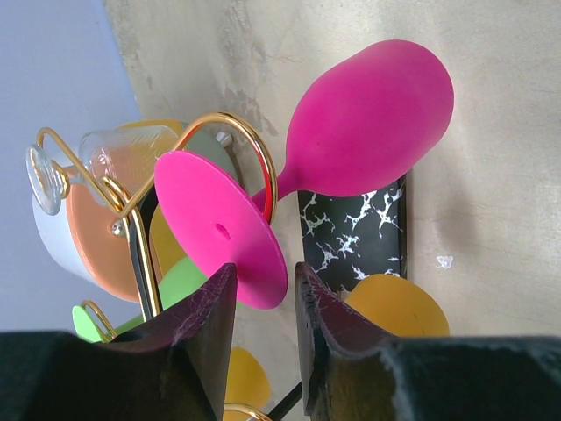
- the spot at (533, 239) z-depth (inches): 12.4
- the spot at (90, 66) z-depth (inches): 25.7
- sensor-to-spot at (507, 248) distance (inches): 13.1
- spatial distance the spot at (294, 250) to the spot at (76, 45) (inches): 22.5
